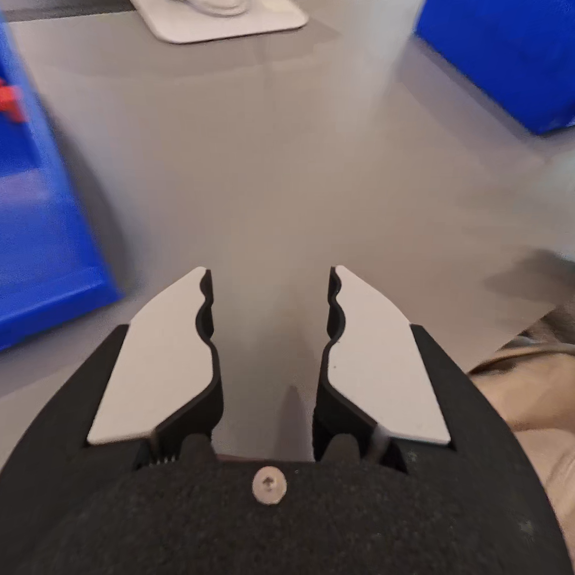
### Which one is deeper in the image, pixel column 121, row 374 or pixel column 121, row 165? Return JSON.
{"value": "pixel column 121, row 165"}

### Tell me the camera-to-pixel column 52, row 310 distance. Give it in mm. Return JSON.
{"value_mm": 154}

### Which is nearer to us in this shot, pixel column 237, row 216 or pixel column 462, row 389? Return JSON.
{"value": "pixel column 462, row 389"}

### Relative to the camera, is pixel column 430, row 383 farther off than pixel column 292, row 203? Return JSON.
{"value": false}

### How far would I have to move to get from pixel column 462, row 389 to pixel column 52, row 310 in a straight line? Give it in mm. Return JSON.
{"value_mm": 196}

